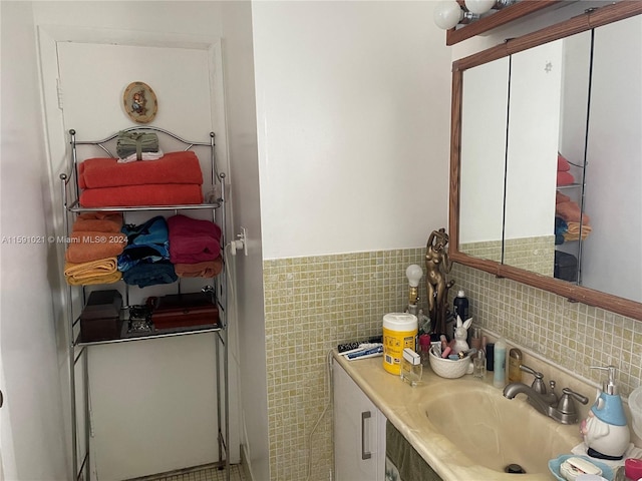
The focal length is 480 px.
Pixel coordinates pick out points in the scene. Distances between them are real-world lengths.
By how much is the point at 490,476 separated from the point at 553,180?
70cm

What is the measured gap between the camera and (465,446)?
1.33 metres

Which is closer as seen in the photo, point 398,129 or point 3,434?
point 3,434

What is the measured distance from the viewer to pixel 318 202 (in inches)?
63.5

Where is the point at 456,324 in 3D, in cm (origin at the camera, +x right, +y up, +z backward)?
(44, -27, -155)

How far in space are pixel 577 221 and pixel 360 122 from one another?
2.51ft

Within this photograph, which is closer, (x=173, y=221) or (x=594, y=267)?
(x=594, y=267)

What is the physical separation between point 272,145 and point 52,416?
1.35m

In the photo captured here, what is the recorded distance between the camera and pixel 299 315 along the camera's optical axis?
5.39ft

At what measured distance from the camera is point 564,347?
1267mm

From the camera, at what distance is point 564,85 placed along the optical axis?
3.74 ft

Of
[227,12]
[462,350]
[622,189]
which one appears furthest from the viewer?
[227,12]

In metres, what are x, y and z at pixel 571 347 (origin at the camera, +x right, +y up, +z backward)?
(0.65, -0.28, -1.24)

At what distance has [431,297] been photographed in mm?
1644

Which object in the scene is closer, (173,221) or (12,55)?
(12,55)

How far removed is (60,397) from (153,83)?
1.40m

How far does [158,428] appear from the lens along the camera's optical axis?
230 cm

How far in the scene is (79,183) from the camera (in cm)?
185

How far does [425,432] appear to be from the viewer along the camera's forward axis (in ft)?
3.82

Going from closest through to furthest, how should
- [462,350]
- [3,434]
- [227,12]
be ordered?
1. [3,434]
2. [462,350]
3. [227,12]

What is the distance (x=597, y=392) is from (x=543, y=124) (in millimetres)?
666

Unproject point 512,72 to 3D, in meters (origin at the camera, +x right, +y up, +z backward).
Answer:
(0.51, 0.45, -1.29)

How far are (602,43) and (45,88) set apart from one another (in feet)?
6.46
